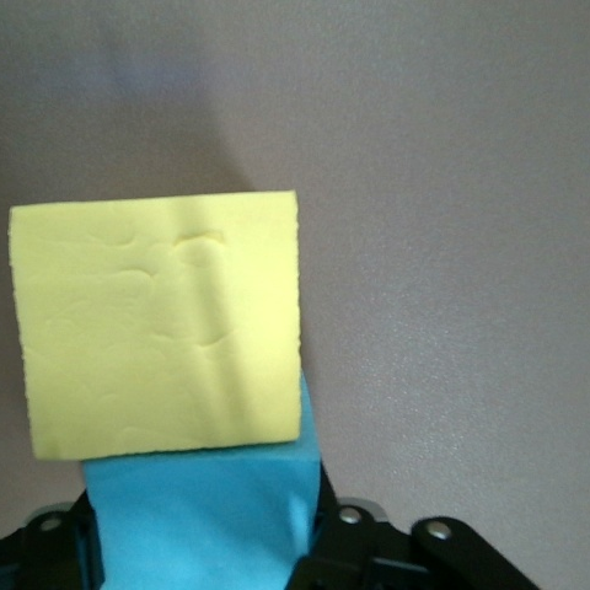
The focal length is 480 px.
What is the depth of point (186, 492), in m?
0.117
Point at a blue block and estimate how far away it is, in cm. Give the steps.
Location: (205, 504)
Opposite edges: (95, 510), (318, 480)
Apparent size = √((318 - 95)² + (510 - 480)²) = 225 px
Actual size ≈ 5.6 cm
Depth = focal length × actual size / apparent size = 480 × 5.6 / 225 = 11.9 cm
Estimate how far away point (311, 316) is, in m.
0.165
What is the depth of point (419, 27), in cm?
15.0
